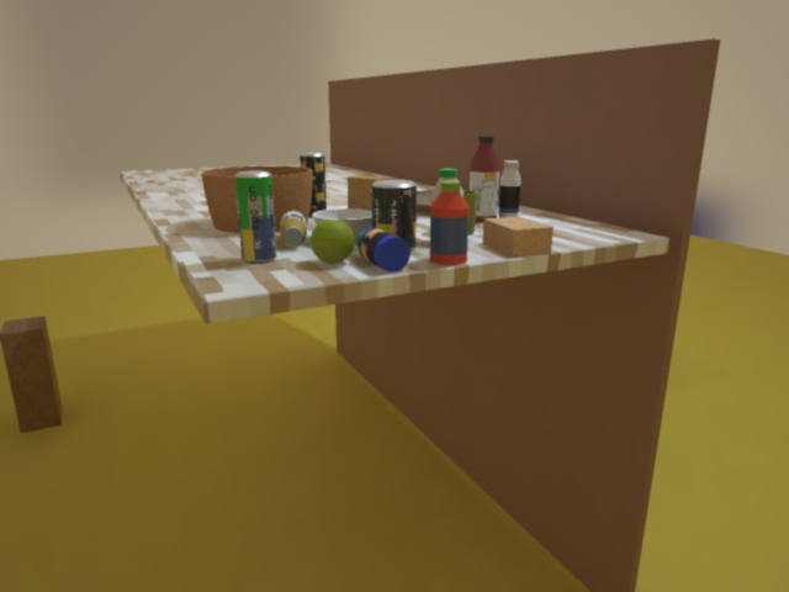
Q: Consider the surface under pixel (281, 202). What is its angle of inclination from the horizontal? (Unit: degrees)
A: 82
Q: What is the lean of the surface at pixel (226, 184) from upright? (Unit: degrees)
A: 2
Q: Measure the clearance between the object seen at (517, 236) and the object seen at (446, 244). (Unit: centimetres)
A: 7.6
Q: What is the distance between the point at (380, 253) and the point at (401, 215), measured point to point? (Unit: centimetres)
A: 13.6
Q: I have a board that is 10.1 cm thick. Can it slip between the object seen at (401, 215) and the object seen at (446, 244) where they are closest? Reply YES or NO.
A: NO
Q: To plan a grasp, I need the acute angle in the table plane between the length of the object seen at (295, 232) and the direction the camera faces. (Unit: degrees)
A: 9
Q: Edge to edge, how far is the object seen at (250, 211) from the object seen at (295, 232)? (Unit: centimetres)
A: 4.1
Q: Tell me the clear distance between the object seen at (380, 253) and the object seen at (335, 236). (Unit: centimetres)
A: 0.6
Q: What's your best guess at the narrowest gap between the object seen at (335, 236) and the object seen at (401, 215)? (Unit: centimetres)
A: 6.7
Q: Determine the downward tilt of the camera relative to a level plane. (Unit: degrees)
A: 18
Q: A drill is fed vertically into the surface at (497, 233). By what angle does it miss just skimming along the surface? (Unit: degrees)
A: 0
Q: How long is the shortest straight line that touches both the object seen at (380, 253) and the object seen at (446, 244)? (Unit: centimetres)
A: 5.1
